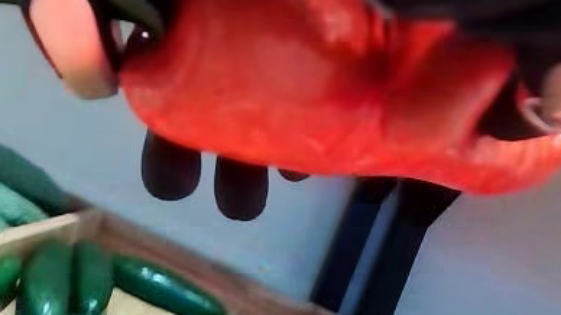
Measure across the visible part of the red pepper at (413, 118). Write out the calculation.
Real span ≈ 9.9 cm
Edge pixels: (170, 29), (557, 171)
Span in the image = √((557 - 170)² + (171 - 29)²) = 412 px
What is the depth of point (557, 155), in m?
0.105
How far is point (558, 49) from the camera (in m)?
0.068
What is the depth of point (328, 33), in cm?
9.0
